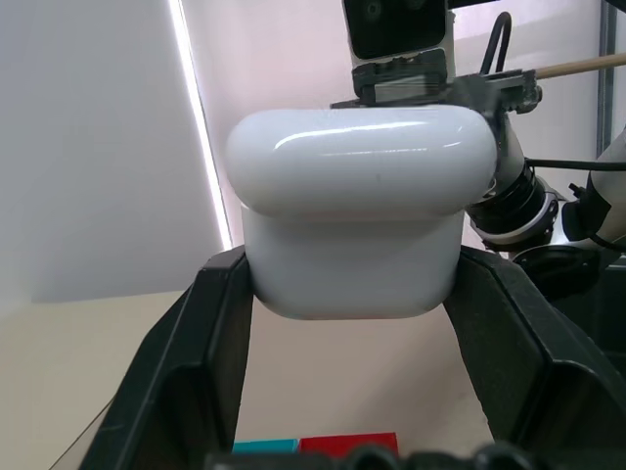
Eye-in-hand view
Work out how far point (419, 197) is from point (559, 228). Report lengths in centimetres. No need to be exact.
Answer: 29 centimeters
Compare point (591, 224) with point (124, 387): which one is closer to the camera?
Answer: point (124, 387)
depth of point (559, 228) relative to point (419, 197), how much more
Report lengths in centimetres. No need to be exact.
Answer: 23 centimeters
Estimate how far from the lens point (463, 261) is. Report lengths in centimetres. No need to be exact.
Answer: 9 centimeters
In this picture, how far from the camera is point (498, 406)? Report lengths in centimetres. No need to be exact.
Answer: 7 centimeters
